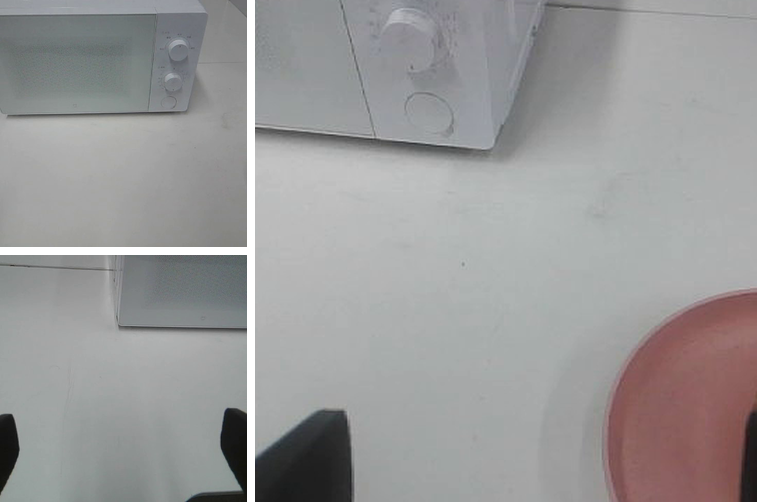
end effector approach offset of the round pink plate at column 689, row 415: 23.2 cm.
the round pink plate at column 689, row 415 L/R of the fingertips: Right.
